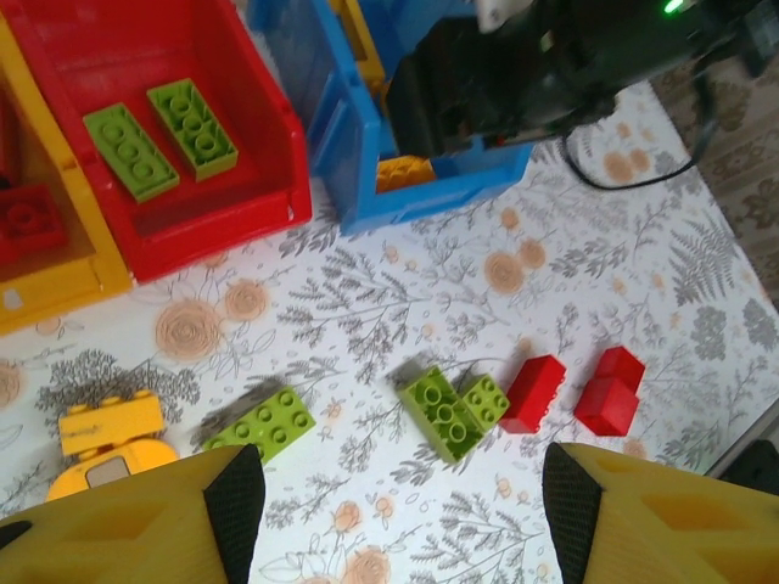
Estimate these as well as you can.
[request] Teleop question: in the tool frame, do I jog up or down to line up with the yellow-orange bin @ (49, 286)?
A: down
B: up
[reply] A: down
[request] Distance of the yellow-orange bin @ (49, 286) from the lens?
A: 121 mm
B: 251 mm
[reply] B: 251 mm
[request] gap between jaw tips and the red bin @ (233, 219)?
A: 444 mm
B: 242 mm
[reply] B: 242 mm
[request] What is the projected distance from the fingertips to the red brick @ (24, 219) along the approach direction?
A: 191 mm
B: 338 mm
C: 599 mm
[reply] A: 191 mm
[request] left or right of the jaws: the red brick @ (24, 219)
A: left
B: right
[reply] A: left
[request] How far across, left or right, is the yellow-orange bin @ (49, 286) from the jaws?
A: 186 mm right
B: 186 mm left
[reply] B: 186 mm left
